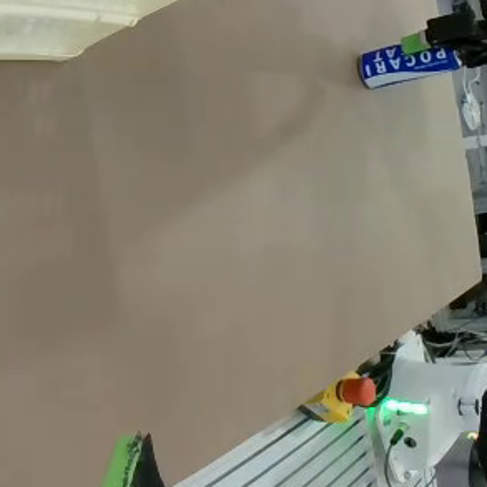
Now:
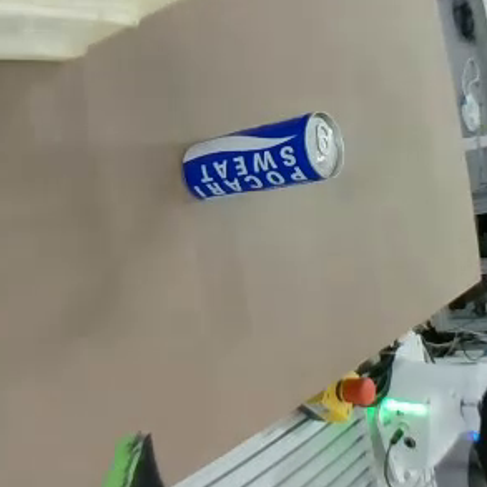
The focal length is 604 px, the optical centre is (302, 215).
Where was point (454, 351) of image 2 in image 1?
[455, 351]
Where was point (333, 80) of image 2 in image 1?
[332, 80]
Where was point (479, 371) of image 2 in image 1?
[480, 371]
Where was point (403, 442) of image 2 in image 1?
[403, 442]
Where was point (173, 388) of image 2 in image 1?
[173, 387]
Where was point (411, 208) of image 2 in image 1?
[411, 208]
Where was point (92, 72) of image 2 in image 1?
[91, 72]
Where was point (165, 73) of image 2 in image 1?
[164, 73]
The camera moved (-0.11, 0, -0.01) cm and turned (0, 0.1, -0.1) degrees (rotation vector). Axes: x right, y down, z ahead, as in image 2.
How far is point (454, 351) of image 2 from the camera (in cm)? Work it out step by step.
Match in image 1: (455, 351)
Lens distortion: too large to triangulate
Estimated depth ≈ 285.0 cm
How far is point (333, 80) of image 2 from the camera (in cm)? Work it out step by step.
Match in image 1: (332, 80)
Lens distortion: small
With the camera's turn undone = (332, 80) rotated by (0, -0.1, 0.1) degrees = (331, 80)
Disparity in x = 331 − 333 = -2 px, too small to triangulate
Estimated depth ≈ 72.0 cm
